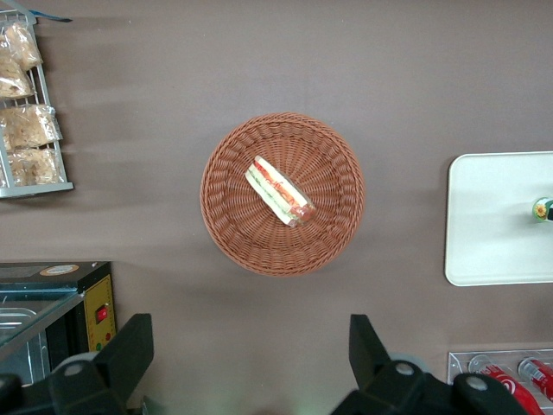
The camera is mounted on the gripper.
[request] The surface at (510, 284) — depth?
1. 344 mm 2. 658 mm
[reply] 2
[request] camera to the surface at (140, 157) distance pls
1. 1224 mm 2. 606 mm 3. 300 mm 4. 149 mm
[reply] 2
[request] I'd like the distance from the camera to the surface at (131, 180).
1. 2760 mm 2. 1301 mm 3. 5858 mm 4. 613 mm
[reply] 4
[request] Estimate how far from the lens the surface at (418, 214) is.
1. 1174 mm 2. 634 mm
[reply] 2
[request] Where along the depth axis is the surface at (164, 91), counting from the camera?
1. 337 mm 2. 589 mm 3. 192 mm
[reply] 2
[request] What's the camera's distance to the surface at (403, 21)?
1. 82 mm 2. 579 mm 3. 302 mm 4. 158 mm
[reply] 2
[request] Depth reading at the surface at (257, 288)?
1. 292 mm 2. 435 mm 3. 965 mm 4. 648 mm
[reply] 4
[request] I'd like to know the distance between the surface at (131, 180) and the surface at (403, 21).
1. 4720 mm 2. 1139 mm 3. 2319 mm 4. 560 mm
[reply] 4
